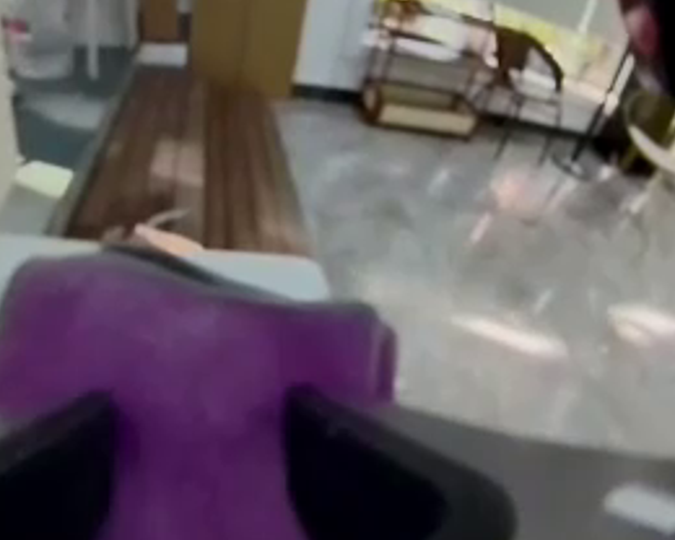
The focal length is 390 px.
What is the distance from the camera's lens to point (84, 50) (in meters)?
1.31

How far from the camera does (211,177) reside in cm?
126.9

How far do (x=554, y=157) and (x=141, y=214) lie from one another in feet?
8.86

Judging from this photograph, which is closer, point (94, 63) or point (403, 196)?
point (94, 63)

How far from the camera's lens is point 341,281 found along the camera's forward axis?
4.226 ft

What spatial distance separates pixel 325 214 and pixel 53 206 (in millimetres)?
978

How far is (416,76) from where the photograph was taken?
2.19 metres

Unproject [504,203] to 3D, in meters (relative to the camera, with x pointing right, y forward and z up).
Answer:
(0.830, 1.976, 0.302)

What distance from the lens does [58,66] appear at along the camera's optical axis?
44.30 inches

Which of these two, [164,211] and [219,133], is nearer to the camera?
[164,211]

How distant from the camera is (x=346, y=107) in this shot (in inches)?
86.84

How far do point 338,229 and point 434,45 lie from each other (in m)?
1.48

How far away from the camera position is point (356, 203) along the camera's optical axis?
159.4 cm

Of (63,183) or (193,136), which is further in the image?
(193,136)

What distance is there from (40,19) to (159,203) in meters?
0.95

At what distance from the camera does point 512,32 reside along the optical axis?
210.8cm

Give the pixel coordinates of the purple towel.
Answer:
[196,331]

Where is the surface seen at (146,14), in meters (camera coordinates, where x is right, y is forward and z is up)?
(-0.858, 1.491, 1.254)
